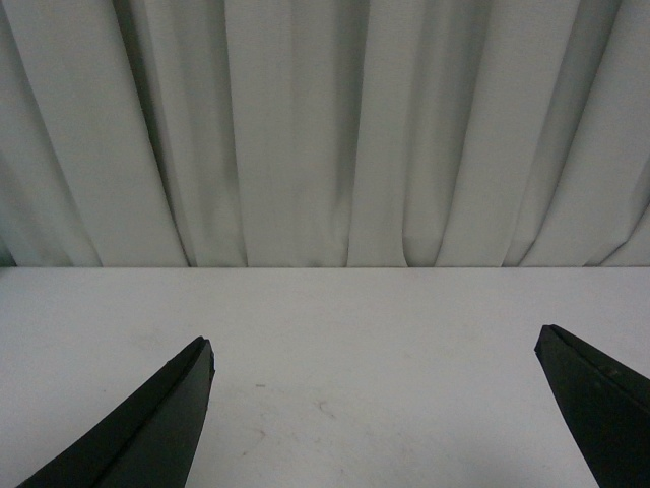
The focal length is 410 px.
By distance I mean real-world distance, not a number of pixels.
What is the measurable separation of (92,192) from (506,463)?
1.792 ft

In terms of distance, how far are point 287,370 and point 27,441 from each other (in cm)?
24.1

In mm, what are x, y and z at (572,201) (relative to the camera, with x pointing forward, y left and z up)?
(505, -311, 59)

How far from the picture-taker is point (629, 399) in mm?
73

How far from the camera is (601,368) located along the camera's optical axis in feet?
0.265

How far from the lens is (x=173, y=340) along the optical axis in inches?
18.53

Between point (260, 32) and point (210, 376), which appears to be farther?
point (260, 32)

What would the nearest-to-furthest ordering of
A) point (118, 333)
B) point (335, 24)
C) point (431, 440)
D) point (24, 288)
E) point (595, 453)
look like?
point (595, 453), point (431, 440), point (335, 24), point (118, 333), point (24, 288)

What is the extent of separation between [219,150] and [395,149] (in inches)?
8.30

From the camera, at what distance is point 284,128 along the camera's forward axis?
1.508ft

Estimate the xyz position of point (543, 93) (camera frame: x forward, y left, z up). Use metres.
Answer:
(0.421, -0.229, 0.164)

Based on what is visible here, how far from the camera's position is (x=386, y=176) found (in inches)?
19.30

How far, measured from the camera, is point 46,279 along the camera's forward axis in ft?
1.891

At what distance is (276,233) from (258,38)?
0.796 feet

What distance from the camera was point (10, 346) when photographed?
46.2cm

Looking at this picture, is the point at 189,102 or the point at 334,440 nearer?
the point at 334,440

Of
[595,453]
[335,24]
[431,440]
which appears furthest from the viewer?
[335,24]

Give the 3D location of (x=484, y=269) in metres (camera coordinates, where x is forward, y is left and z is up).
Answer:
(0.594, -0.235, -0.031)

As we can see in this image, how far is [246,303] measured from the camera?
20.75 inches

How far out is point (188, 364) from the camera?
0.288ft

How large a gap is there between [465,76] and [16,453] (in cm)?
56.8

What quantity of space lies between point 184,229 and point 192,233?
0.058 ft
